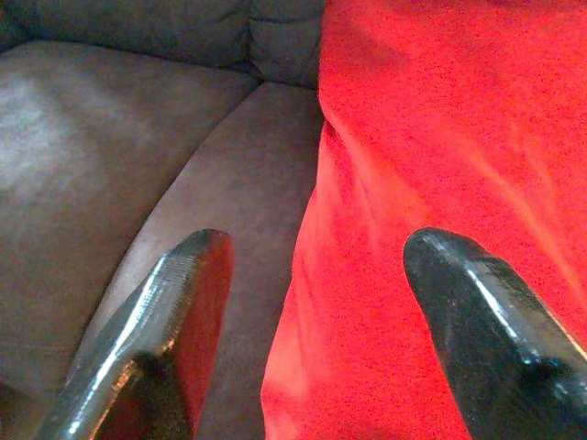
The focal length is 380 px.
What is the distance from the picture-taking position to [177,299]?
0.216ft

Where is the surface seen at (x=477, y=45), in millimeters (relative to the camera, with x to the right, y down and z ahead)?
(187, -181, 386)

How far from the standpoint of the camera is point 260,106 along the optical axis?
0.562 meters

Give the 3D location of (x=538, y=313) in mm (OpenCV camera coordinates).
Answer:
(41, 16, 63)

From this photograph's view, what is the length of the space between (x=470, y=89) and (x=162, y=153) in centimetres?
36.4

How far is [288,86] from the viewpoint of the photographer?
601mm

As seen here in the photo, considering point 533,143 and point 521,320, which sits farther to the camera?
point 533,143

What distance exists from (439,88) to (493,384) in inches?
13.66

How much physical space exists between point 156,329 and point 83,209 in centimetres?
42.6

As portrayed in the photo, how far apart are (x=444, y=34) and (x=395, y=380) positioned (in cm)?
35.8

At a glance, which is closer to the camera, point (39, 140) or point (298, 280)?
point (298, 280)

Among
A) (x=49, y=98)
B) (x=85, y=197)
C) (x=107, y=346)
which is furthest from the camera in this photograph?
(x=49, y=98)

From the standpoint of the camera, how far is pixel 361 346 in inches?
9.85

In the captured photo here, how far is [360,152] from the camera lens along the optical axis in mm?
343

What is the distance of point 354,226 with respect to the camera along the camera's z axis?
29.9 centimetres

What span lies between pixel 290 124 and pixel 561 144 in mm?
318

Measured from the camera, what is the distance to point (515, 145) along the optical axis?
307 mm

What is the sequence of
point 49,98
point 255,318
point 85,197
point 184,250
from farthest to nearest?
point 49,98
point 85,197
point 255,318
point 184,250

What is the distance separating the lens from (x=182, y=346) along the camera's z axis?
0.205 ft

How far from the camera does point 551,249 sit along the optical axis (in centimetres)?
25.2

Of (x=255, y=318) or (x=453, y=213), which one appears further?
(x=255, y=318)

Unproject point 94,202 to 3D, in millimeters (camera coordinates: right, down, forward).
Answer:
(-233, -21, 430)

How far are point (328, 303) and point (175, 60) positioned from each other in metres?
0.545
